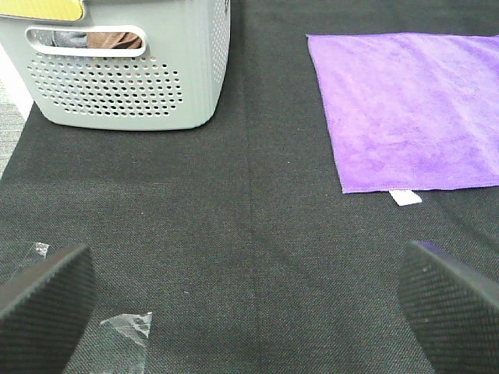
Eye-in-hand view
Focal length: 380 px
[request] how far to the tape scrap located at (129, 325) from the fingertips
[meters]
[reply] approximately 0.283 metres
